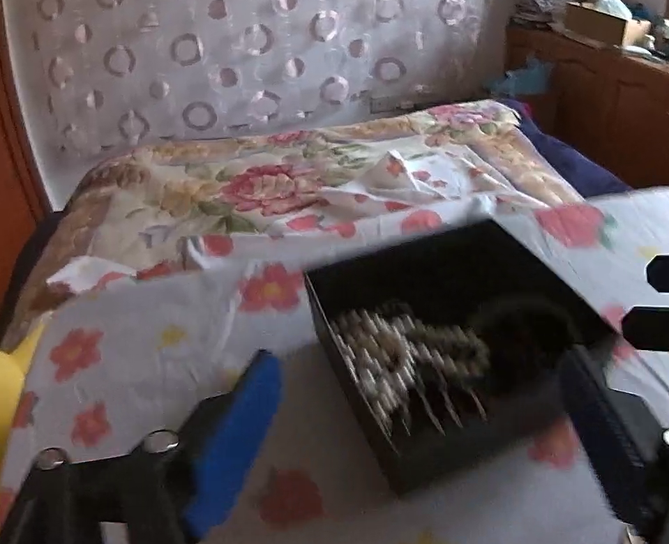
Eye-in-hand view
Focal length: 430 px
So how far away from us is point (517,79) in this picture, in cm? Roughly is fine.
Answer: 157 cm
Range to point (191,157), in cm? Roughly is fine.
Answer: 119 cm
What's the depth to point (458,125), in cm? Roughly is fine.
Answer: 121 cm
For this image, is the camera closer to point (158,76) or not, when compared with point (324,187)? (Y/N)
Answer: N
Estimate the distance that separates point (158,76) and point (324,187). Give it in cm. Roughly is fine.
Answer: 124 cm
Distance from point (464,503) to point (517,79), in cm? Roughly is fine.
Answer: 181 cm
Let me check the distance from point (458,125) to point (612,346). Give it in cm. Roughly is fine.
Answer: 116 cm
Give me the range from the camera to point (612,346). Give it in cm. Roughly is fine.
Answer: 18 cm
